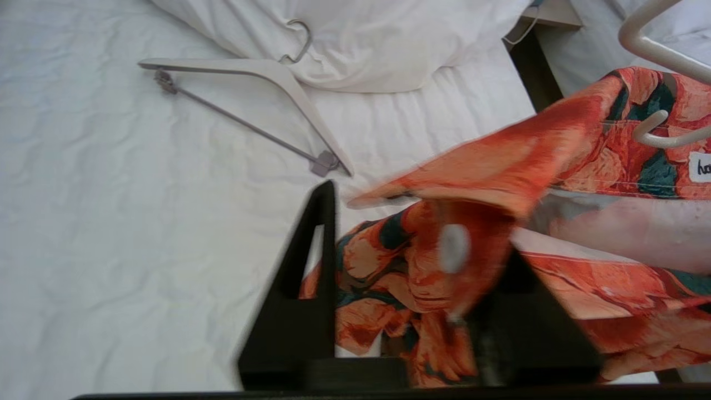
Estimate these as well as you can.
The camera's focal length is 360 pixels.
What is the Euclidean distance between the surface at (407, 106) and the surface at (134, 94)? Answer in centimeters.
54.7

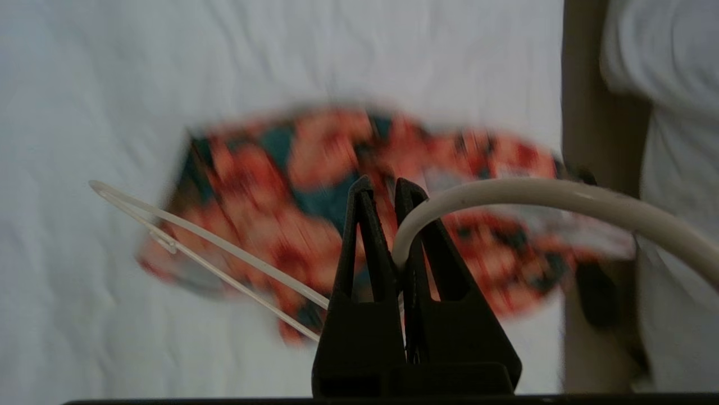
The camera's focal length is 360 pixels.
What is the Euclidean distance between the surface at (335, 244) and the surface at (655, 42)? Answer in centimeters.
84.2

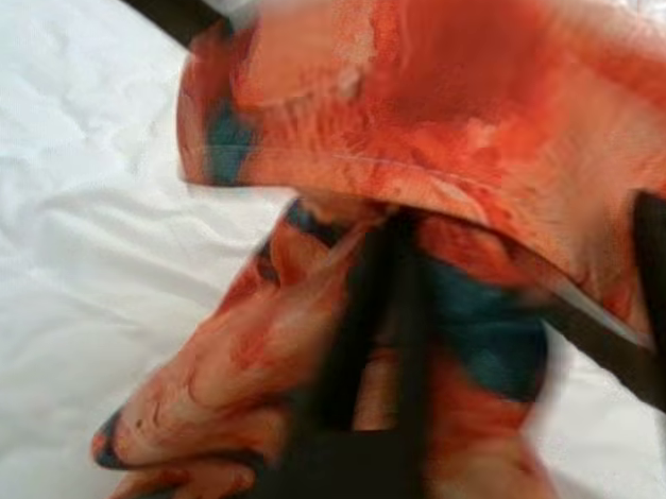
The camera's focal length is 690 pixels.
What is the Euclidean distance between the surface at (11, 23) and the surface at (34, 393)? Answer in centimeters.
49.6

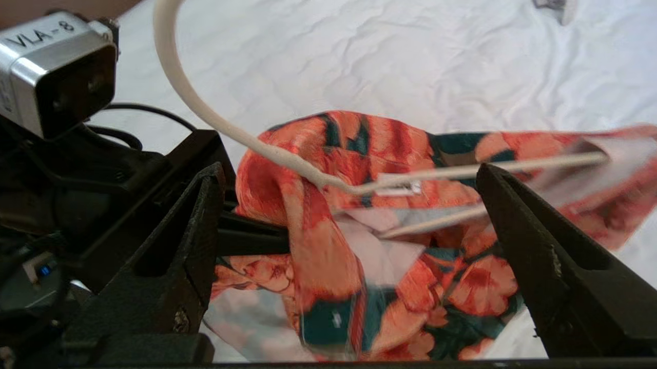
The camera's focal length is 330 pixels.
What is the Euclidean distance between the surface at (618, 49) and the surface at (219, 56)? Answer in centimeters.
71.2

